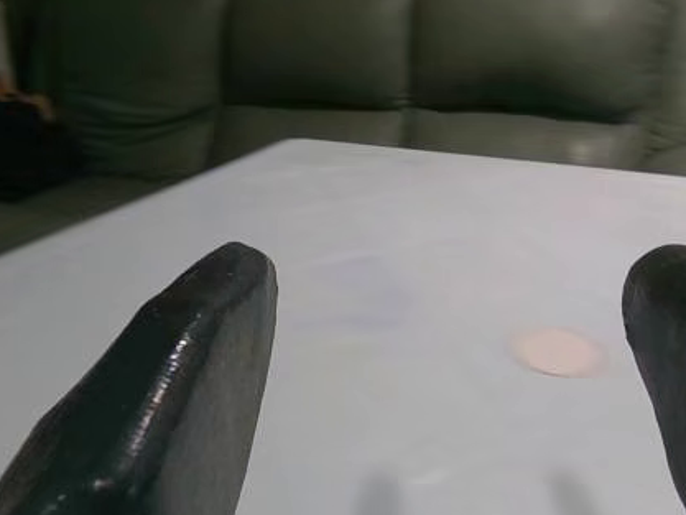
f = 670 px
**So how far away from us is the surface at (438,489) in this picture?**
about 247 mm

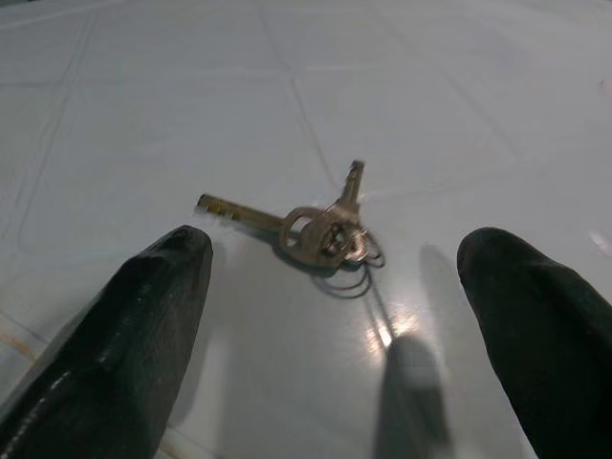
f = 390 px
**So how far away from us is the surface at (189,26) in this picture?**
about 251 mm

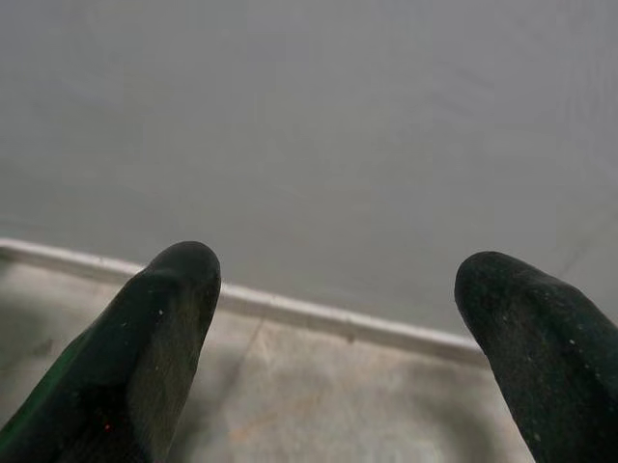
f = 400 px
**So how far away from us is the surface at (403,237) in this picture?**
about 448 mm

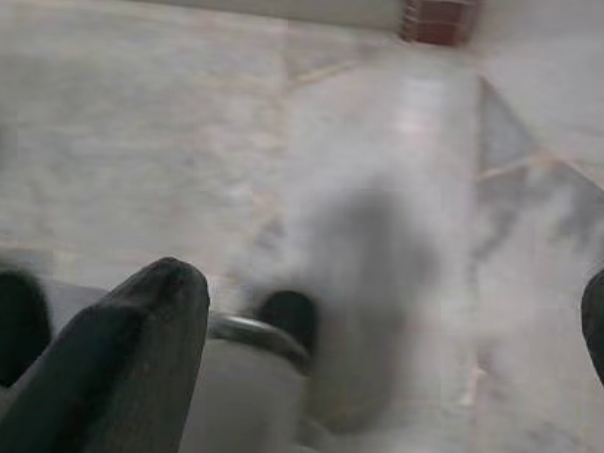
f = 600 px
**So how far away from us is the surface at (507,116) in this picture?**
about 639 mm

